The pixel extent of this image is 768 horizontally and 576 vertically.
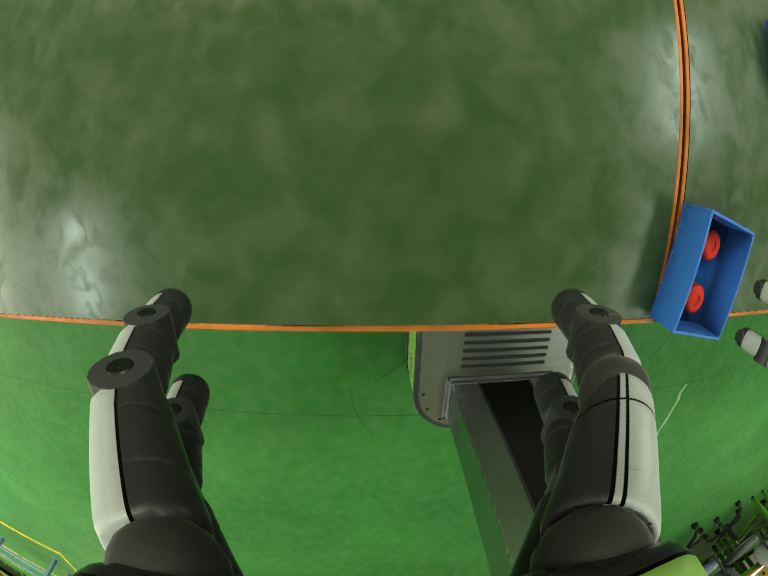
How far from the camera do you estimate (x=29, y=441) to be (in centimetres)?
130.6

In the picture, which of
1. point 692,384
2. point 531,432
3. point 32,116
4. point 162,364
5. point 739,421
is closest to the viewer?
point 162,364

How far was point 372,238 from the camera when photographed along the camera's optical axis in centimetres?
27.5

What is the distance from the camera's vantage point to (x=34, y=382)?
1.167 metres

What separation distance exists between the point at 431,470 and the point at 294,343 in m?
0.753

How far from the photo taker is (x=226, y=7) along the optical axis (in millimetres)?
207

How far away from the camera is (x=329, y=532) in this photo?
58.46 inches

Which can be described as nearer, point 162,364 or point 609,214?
point 162,364

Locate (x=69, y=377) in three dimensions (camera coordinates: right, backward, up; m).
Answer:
(-1.333, -1.157, -0.379)

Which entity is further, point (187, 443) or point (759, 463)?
point (759, 463)

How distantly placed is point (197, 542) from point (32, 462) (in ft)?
8.886

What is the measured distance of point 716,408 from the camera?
55.10 inches

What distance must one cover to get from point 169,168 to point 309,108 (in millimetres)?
120

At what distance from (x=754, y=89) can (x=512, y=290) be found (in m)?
0.391

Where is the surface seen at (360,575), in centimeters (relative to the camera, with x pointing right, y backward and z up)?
(-13.2, -165.8, -161.0)

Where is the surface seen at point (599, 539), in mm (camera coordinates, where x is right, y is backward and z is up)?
(27, -34, -32)

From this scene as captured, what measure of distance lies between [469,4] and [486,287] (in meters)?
0.224

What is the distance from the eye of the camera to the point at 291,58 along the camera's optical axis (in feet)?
0.743

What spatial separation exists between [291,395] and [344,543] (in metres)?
0.953

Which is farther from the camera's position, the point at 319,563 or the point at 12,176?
the point at 319,563

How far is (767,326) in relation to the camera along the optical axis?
1.245m

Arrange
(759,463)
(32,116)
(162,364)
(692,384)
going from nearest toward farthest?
(162,364) < (32,116) < (692,384) < (759,463)

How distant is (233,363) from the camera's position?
1.146 m
